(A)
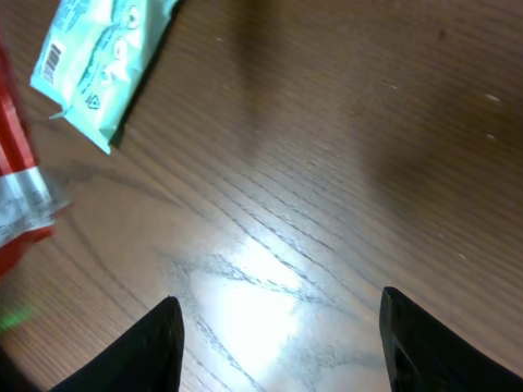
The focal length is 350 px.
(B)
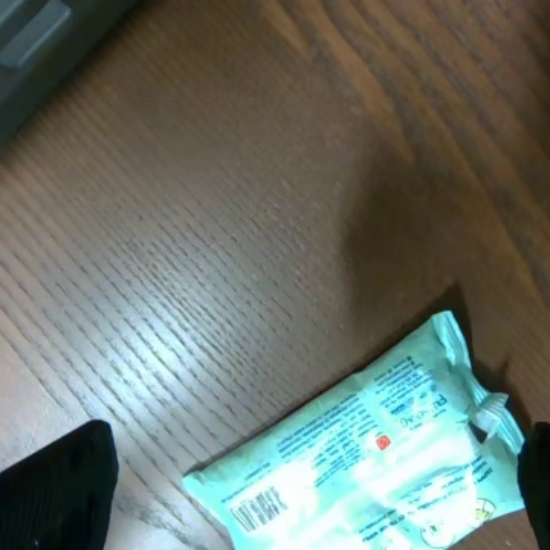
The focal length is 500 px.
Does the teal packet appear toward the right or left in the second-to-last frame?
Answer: left
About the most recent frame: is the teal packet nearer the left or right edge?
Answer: right
